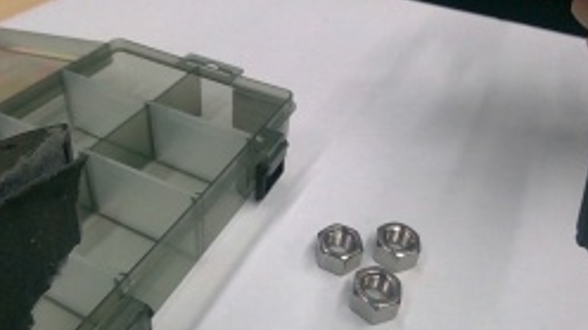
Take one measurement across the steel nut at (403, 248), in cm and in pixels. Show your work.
Physical size ~ 2.2 cm
Edge pixels: (375, 248), (420, 248)
Size in the image = 420 - 375 = 45 px
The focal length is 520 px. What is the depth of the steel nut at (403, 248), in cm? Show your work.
Depth = focal length * physical size / size in the image = 520 * 2.2 / 45 = 25.4 cm
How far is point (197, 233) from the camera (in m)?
0.23
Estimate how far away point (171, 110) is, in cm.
27.3
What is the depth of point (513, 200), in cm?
29.7
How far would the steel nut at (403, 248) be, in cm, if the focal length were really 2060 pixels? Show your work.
Depth = focal length * physical size / size in the image = 2060 * 2.2 / 45 = 100.7 cm
